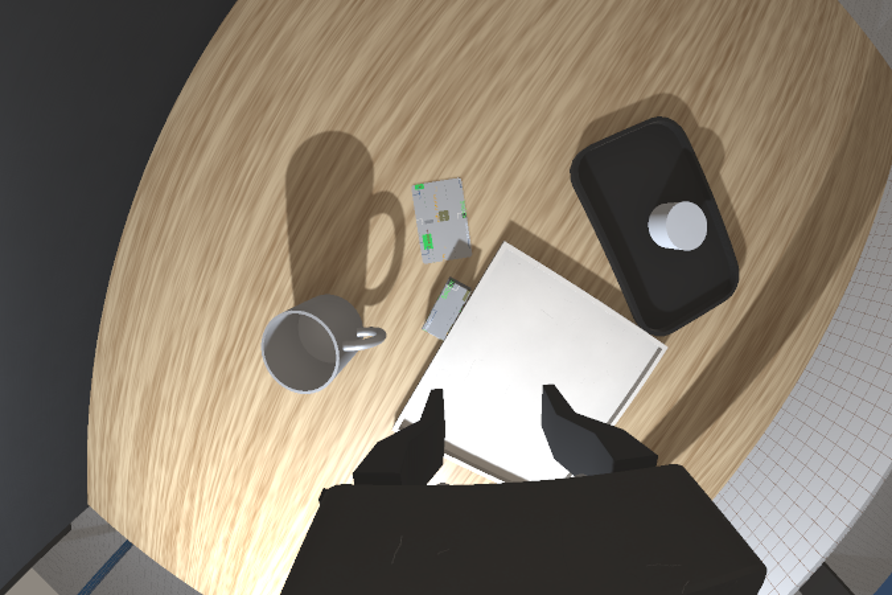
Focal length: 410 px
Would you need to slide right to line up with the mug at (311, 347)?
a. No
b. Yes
a
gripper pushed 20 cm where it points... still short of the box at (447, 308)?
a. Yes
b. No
a
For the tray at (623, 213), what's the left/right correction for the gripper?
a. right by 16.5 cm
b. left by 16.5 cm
a
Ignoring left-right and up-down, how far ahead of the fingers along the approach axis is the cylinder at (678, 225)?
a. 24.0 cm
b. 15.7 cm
a
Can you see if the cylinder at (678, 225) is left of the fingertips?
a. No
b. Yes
a
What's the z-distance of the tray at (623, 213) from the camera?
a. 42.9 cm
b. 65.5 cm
a
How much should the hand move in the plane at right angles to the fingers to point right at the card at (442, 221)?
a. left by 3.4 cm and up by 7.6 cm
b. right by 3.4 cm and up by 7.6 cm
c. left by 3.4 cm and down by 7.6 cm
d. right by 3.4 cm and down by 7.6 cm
a
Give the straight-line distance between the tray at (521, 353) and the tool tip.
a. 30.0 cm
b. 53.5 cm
a
